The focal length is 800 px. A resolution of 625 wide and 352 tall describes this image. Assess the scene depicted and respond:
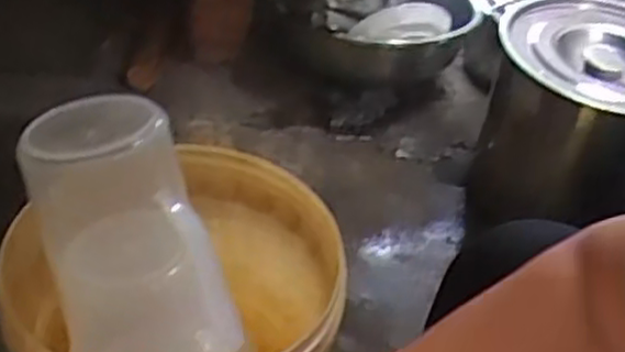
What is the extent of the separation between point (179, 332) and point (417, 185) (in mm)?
727

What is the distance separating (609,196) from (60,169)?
783 mm

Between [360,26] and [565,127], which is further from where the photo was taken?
[360,26]

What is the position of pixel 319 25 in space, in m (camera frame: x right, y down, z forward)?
(0.011, -0.244, 1.301)

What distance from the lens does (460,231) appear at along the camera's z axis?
1231 mm

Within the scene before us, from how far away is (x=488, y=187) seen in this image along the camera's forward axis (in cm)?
117.1

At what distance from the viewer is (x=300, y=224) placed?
0.795m

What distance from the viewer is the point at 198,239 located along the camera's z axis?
2.087ft

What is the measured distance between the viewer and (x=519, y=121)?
1.121m

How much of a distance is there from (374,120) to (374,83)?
2.54 inches

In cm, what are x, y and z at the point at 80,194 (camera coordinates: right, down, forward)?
(-17.5, 1.4, 60.4)

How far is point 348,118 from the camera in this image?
1363 millimetres

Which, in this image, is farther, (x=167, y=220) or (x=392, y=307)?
(x=392, y=307)

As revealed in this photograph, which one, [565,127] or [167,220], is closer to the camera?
[167,220]

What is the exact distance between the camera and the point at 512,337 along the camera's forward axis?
40.0cm

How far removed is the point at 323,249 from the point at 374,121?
598mm

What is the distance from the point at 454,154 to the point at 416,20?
233mm

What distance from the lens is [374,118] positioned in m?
1.346

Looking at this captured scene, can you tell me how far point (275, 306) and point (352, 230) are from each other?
1.352ft

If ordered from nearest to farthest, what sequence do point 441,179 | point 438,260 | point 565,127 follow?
point 565,127, point 438,260, point 441,179

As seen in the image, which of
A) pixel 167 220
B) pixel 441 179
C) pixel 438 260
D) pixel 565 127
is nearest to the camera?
pixel 167 220

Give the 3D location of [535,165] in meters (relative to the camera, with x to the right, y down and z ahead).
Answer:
(0.314, -0.015, 1.125)

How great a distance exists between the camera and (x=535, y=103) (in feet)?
3.544
